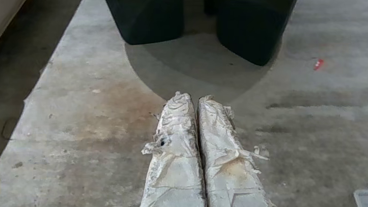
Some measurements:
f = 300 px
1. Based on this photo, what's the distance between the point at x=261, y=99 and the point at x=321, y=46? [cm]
Around 36.4cm.
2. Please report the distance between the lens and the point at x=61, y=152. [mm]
873mm.
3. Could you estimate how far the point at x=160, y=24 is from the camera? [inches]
Looks like 45.3in.
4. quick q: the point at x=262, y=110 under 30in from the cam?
no
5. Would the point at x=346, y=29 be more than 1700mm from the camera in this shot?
no
